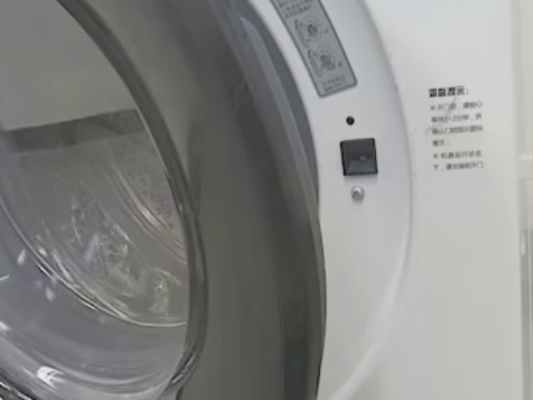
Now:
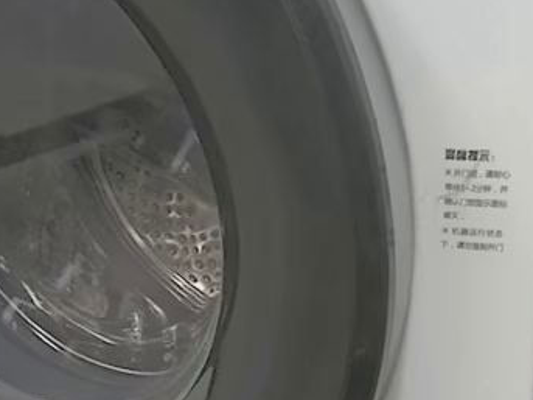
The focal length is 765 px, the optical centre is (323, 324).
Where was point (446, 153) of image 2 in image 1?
[429, 91]
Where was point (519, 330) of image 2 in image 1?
[502, 234]
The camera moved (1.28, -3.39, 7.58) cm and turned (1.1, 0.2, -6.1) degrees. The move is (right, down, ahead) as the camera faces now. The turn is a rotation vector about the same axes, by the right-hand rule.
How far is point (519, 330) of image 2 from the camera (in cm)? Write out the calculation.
Same point in image 1: (502, 234)
Lens distortion: small
Without the rotation = (502, 234) rotated by (-1.1, -0.2, 6.1) degrees = (507, 268)
Shift in y = 268 - 330 = -62 px
Pixels from centre = 268 - 324 = -56 px
Depth = (focal length * move down - pixels from centre * move ahead) / shift = (765 * (-3.39) - (-56) * 7.58) / (-62) = (-2593.35 - (-424.48)) / (-62) = -2168.87 / (-62) = 35.0 cm
